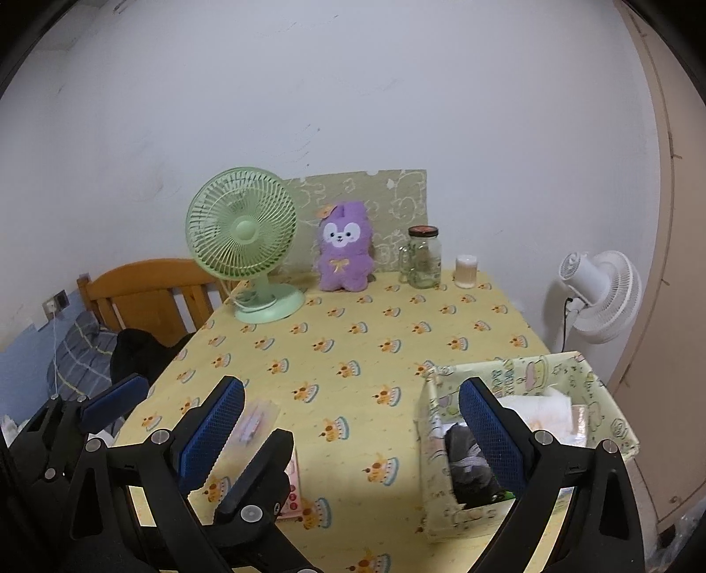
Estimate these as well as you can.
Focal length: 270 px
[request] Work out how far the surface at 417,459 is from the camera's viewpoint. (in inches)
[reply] approx. 10.2 inches
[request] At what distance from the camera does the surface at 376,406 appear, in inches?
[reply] approx. 13.2 inches
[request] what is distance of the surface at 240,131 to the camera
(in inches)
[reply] approx. 22.7 inches
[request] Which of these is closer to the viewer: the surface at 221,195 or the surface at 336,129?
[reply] the surface at 221,195
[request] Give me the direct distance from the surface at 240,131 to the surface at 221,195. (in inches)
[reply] approx. 13.3 inches
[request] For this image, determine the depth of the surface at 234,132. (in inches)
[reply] approx. 22.8 inches
